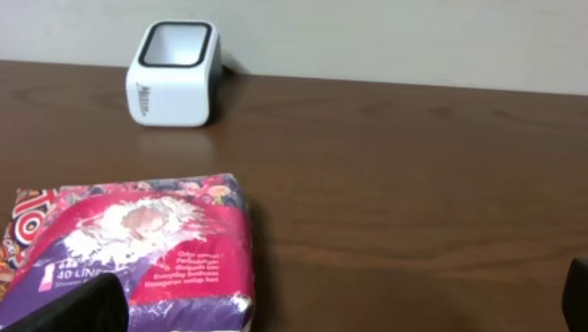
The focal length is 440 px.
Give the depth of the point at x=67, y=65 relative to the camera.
65.9 centimeters

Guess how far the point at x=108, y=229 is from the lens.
27.1 centimeters

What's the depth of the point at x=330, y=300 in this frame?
29.6 centimeters

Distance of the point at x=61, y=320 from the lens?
7.9 centimeters

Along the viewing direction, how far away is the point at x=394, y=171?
41.9 centimeters

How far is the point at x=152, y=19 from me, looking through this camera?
60.6 centimeters

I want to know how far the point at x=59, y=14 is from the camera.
62.6 centimeters

